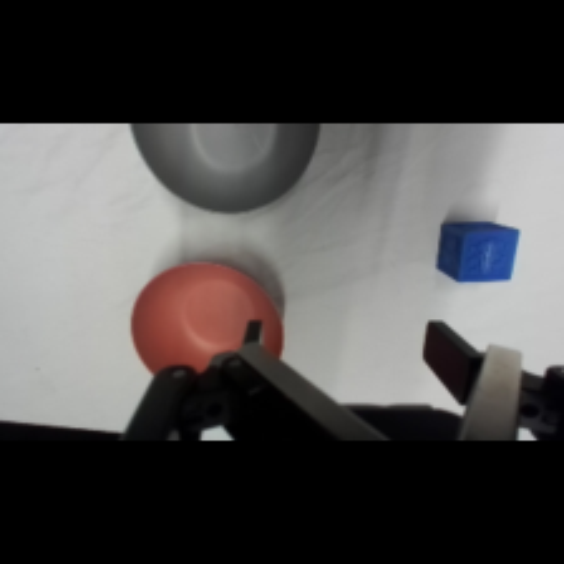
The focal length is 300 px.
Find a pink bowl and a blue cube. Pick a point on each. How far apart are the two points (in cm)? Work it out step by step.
Pink bowl: at (202, 315), depth ≈ 40.0 cm
Blue cube: at (477, 250), depth ≈ 31.2 cm
Difference in the image plane ≈ 31.4 cm
Depth difference = 40.0 - 31.2 = 8.8 cm
Straight-line distance = sqrt(difference in the image plane^2 + depth difference^2) = sqrt(31.4^2 + 8.8^2) = 32.6 cm
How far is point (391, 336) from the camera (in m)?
0.41
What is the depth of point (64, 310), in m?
0.41
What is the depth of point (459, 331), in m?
0.40
